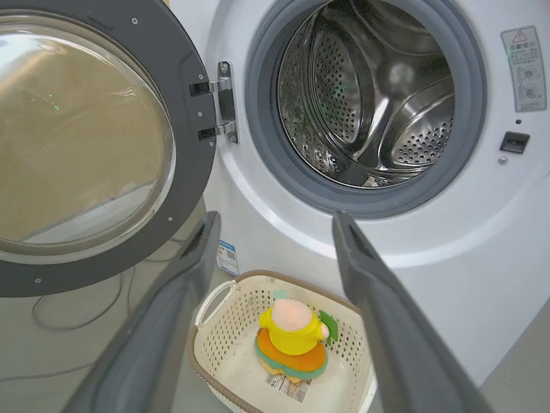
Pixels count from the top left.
> Quick check: how far is the door at pixel (192, 172) from point (402, 328)?
A. 130.9 centimeters
B. 45.9 centimeters
C. 77.5 centimeters
B
> Find the depth of point (307, 205).
A. 87.4 centimeters
B. 17.5 centimeters
C. 51.1 centimeters
D. 29.9 centimeters
C
> farther from camera: point (488, 284) than the door at pixel (192, 172)?
A. No
B. Yes
A
> Figure out whether point (205, 42) or point (402, 328) is nearer the camera.
A. point (402, 328)
B. point (205, 42)
A
> Out of point (79, 260) and point (527, 148), which is closer in?
A. point (527, 148)
B. point (79, 260)
A
> How far away does point (468, 238) sit from the point where this was shot?
A. 36.8 centimeters
B. 69.6 centimeters
A
> Straight-line distance, point (468, 238) to point (527, 148)?
A. 5.9 centimeters
B. 8.7 centimeters
C. 4.0 centimeters
D. 12.9 centimeters
D
> Can you estimate how far point (205, 42) is from point (488, 284)?
A. 103.3 centimeters
B. 54.2 centimeters
B
